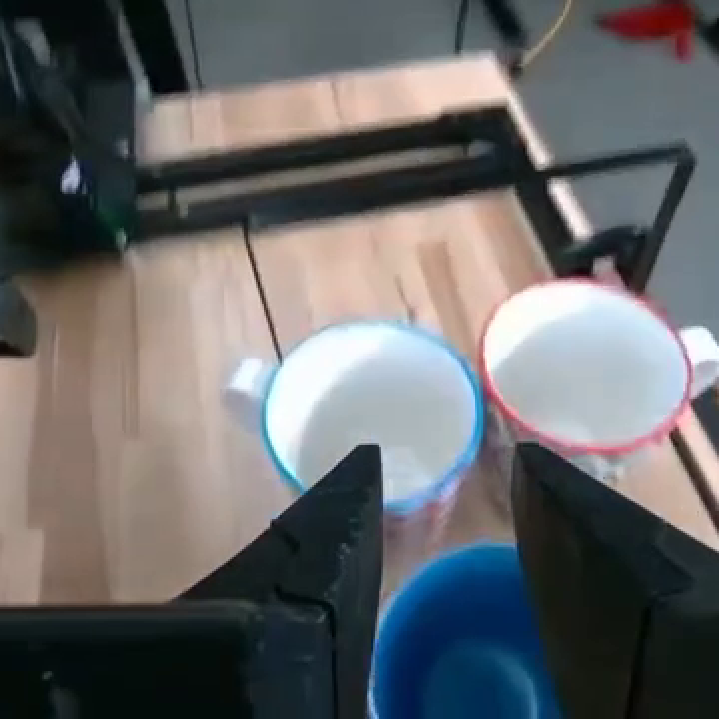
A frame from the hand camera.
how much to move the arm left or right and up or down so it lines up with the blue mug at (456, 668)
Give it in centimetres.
right 1.8 cm, down 17.3 cm
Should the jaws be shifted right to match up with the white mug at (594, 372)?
yes
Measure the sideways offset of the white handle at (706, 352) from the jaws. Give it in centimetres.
right 12.2 cm
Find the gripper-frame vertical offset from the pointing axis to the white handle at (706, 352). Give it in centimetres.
down 3.6 cm
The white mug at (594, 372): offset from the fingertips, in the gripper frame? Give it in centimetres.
right 7.1 cm, down 4.1 cm, forward 14.9 cm
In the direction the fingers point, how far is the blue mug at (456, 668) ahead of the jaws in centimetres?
12.6 cm
